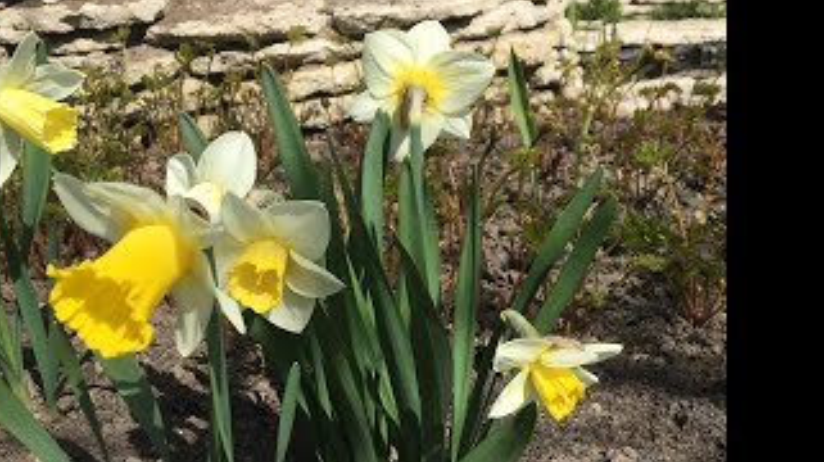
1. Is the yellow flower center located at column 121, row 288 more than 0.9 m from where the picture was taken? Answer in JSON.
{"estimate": false}
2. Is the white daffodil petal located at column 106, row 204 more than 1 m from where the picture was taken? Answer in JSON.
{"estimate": false}
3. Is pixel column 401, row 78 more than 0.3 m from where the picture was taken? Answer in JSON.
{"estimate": true}
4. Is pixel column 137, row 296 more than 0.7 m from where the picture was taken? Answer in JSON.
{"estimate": false}
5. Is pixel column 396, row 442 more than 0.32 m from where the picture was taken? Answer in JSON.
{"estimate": true}
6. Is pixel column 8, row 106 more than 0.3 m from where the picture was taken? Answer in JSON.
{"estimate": true}
